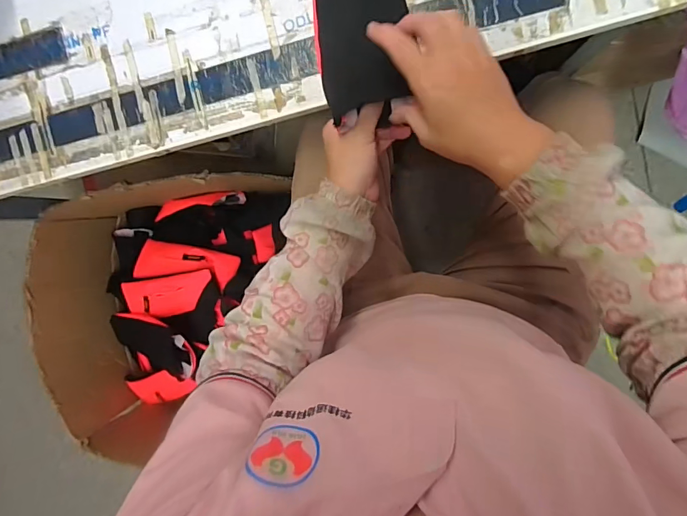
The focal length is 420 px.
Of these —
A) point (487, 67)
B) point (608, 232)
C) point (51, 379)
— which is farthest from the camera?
point (51, 379)

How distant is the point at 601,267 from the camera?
312 millimetres

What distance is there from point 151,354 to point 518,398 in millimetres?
917

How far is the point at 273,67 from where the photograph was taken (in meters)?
0.46

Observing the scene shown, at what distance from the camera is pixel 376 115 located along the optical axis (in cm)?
43.6

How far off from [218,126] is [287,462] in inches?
14.74

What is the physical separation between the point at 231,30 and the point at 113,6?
14.7cm

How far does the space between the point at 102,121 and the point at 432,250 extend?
90.8cm

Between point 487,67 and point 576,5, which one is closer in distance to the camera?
point 487,67

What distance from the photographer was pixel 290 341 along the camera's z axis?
400mm

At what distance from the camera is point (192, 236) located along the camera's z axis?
3.202 feet

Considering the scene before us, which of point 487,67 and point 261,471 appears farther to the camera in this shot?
point 487,67

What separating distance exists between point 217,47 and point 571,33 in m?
0.37

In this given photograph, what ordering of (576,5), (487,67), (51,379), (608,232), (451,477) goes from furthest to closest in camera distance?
(51,379) → (576,5) → (487,67) → (608,232) → (451,477)

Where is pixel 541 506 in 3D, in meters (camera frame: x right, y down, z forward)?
(0.099, 0.124, 0.210)

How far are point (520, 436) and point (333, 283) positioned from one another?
0.23 m

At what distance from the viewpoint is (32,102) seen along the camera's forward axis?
508mm

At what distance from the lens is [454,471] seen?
23.9 cm

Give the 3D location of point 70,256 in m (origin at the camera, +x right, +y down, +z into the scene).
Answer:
(-0.557, -0.004, 0.855)

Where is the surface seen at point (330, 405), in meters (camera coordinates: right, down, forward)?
(-0.009, 0.101, 0.288)

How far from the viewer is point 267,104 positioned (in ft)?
1.54

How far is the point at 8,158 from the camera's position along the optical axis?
0.52 m
